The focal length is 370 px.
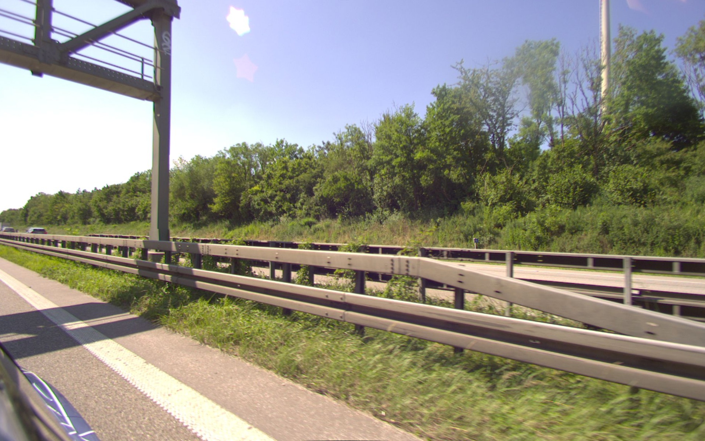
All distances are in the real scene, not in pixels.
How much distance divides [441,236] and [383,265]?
39.8 ft

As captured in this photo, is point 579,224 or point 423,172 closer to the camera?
point 579,224

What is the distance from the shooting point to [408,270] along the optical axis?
15393 mm

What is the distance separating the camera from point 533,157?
102 feet

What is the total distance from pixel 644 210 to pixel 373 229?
20.0 metres

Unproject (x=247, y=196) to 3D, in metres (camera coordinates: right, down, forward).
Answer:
(-13.76, -3.04, 50.68)

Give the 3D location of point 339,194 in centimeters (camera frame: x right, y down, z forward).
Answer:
(-80, -248, 3751)

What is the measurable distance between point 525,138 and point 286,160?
35.3 meters

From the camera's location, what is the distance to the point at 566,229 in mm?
23487

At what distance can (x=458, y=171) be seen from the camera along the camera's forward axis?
31.6 meters

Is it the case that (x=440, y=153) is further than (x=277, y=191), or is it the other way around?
(x=277, y=191)

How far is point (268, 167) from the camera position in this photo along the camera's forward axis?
58.8m

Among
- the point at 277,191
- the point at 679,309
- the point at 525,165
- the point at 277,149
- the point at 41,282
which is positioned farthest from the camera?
the point at 277,149

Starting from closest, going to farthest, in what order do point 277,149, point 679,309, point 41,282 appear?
point 679,309 < point 41,282 < point 277,149

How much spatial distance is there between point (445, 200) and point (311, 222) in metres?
15.4

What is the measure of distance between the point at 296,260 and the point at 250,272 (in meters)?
7.53

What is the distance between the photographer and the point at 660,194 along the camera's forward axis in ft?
75.4

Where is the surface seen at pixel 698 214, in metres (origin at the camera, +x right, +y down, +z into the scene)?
(19.67, -0.28, 20.48)

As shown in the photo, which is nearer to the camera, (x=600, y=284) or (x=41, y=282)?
(x=41, y=282)

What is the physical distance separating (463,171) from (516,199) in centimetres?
562

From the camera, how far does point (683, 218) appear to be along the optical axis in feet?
66.9

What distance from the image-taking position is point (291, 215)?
44.4 metres

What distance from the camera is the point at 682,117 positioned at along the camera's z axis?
102 feet
